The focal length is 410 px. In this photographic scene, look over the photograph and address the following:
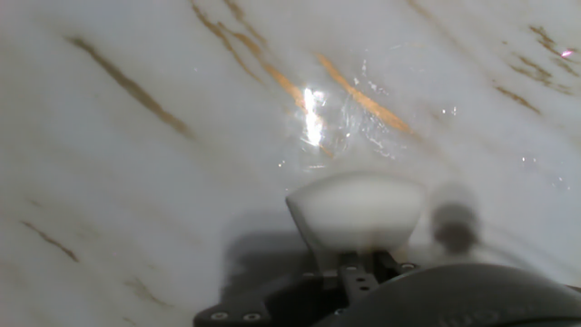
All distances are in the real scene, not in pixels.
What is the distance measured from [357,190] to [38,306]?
0.611 ft

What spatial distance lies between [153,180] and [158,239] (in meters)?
0.03

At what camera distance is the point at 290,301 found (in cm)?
12.3

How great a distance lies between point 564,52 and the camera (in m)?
0.23

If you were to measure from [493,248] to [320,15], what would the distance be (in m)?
0.16

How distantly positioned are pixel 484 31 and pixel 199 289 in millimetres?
216

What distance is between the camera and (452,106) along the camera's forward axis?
9.15 inches

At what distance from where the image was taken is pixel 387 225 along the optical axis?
19.6cm

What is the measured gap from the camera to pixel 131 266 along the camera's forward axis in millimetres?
228

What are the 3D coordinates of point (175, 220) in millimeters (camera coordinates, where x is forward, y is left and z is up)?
(230, 67, -31)

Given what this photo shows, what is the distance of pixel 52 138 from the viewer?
0.757ft

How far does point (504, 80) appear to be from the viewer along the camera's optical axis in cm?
23.3

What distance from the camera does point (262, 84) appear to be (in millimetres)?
233

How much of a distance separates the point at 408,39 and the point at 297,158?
0.09m

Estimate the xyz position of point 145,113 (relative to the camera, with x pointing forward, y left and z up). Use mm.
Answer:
(232, 85, 29)

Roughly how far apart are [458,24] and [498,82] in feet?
0.13

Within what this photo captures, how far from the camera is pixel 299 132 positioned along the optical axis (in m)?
0.23

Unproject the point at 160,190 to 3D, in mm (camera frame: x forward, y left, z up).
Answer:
(230, 76, -14)
